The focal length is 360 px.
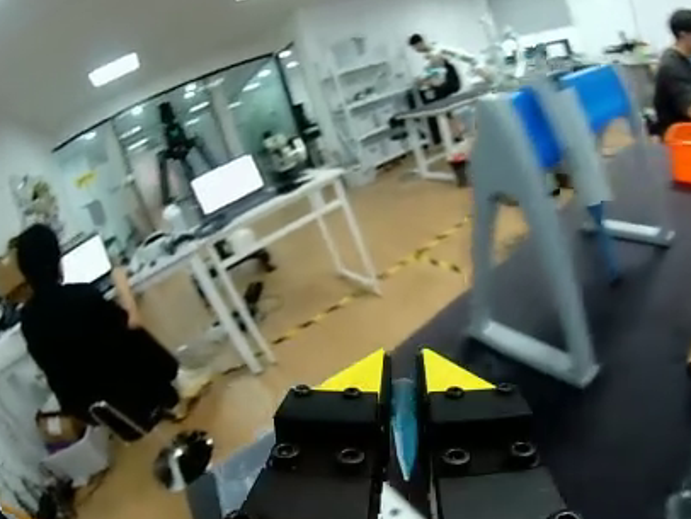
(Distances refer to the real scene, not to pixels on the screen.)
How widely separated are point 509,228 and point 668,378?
210.9 cm

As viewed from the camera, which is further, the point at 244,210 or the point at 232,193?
the point at 232,193

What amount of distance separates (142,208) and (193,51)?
95.99 inches

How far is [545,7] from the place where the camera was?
4025 millimetres

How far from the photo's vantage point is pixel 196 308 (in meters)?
2.903

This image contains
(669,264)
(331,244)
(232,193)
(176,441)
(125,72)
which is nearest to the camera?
(669,264)

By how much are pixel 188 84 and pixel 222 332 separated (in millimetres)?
4496

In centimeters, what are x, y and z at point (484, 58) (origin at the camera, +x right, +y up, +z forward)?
(110.9, 165.2, 248.5)

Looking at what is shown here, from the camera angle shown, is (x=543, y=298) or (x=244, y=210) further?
(x=244, y=210)

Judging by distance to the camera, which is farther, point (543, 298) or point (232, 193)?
point (232, 193)

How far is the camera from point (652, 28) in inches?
107.66

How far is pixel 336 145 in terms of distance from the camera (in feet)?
15.990

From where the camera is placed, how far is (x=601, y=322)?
13.15 inches

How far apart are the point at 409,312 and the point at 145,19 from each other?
3573 mm

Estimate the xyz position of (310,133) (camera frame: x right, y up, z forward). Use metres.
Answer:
(-0.612, 2.047, 5.689)

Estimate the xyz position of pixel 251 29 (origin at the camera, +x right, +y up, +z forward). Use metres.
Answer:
(-1.510, 3.255, 4.374)

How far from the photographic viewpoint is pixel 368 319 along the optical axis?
1.914 metres

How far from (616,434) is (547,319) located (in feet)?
0.607

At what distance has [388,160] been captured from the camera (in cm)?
483.5

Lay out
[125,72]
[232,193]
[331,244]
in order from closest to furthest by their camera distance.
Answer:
[232,193], [331,244], [125,72]

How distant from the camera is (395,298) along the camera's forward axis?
1.980 m

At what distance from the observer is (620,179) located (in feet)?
1.912

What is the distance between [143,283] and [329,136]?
3.991m
